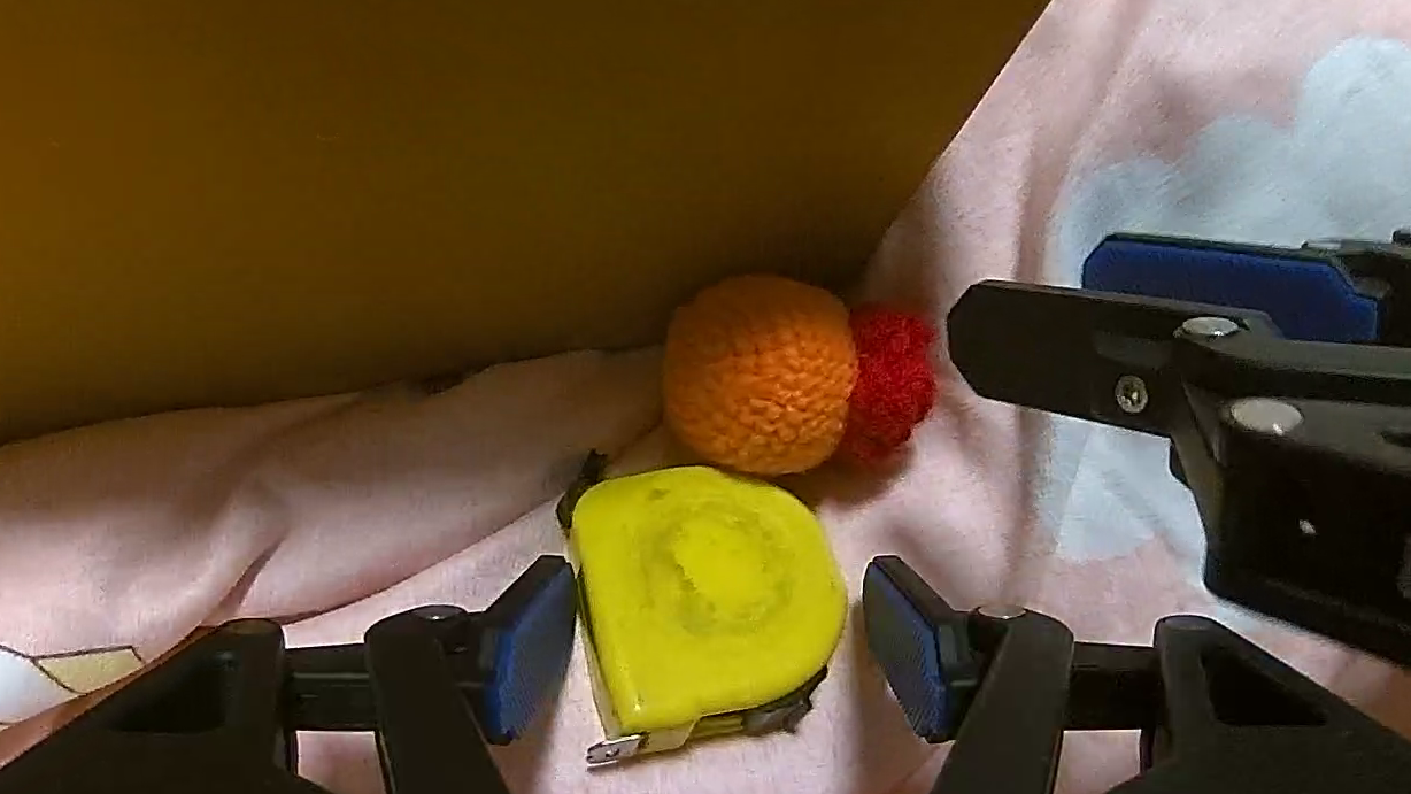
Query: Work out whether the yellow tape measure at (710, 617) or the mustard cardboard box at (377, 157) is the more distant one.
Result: the yellow tape measure
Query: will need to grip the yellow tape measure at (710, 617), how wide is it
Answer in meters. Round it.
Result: 0.05 m
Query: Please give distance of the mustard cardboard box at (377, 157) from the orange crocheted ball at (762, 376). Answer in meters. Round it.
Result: 0.08 m
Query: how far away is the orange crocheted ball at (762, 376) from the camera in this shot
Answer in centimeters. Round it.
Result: 16 cm
